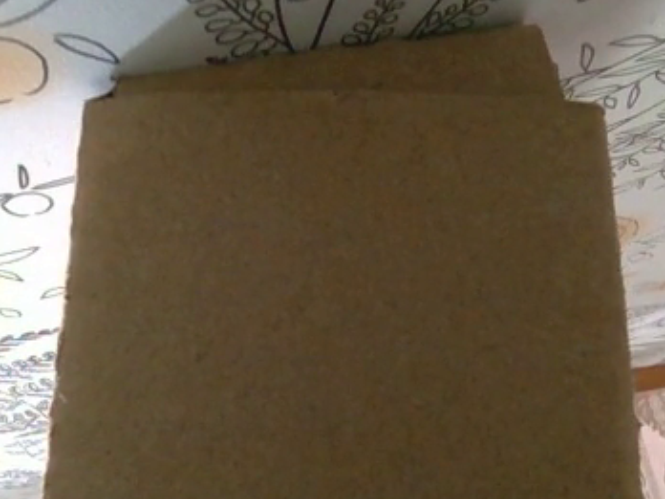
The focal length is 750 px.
Query: What's the camera depth reading for point (664, 169), in centimetres? Format: JSON
Result: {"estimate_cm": 14.1}
Query: So how far is point (629, 306) from point (530, 65), in centimetres? Format: JSON
Result: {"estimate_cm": 22.6}
Query: Would you say point (629, 306) is behind point (446, 354), depth-wise, from the camera's view? Format: JSON
Result: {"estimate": true}
